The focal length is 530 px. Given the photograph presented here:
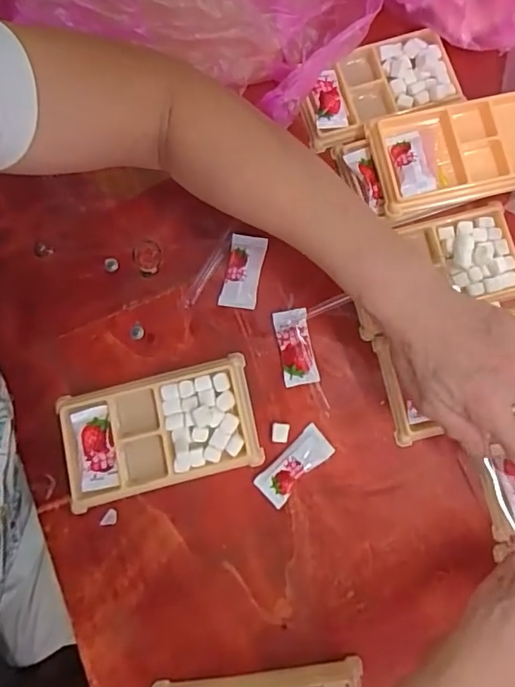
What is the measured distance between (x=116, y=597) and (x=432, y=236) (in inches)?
13.72

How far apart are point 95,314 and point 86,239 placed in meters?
0.060

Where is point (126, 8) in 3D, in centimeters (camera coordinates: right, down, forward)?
(-9.8, -25.1, 37.8)

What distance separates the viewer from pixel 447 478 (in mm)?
399

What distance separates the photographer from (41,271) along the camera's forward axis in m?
0.436

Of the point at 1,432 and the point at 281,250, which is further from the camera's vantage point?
the point at 281,250

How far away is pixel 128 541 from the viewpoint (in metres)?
0.417

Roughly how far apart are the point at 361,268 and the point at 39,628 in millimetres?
469

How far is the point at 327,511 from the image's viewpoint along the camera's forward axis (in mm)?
406

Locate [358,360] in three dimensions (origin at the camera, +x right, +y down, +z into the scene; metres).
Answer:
(0.080, 0.011, 0.410)

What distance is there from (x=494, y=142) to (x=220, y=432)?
0.305 meters

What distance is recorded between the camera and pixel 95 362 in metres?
0.427

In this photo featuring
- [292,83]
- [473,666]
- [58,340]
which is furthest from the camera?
[58,340]

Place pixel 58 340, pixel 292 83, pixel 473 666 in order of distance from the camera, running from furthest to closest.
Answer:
pixel 58 340 → pixel 292 83 → pixel 473 666

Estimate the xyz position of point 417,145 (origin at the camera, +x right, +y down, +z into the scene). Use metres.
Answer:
(0.126, -0.155, 0.385)

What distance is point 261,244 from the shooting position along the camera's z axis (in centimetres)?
41.5

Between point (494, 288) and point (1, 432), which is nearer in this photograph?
point (1, 432)

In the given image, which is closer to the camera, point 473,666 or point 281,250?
point 473,666

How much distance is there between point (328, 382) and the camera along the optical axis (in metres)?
0.411

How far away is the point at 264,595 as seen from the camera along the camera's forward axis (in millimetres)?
405

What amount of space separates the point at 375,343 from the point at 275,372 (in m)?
0.080

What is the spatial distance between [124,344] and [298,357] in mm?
134

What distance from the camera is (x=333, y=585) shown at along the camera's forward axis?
15.71 inches
